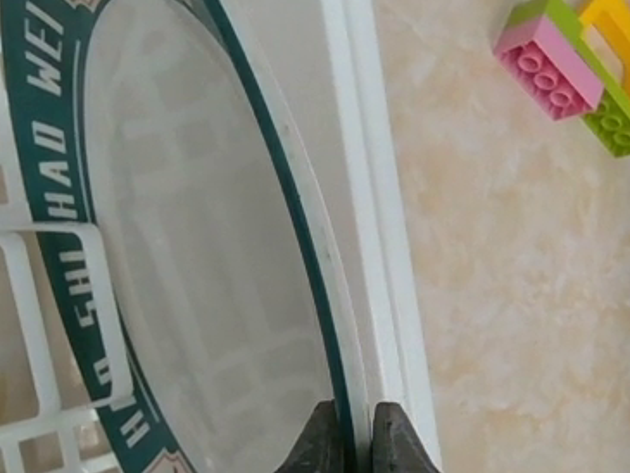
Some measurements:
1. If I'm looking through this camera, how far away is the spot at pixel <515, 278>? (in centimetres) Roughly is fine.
44 centimeters.
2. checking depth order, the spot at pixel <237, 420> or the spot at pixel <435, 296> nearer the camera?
The spot at pixel <237, 420>.
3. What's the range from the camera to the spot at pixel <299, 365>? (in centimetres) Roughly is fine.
18 centimeters.
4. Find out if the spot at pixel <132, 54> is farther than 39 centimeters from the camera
No.
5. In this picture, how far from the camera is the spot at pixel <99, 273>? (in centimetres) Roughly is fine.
25 centimeters.
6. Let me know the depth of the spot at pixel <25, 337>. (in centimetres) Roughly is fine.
28 centimeters.
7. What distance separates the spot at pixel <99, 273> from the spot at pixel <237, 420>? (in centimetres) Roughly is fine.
7 centimeters.
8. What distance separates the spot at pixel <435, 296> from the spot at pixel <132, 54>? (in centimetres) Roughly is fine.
25 centimeters.
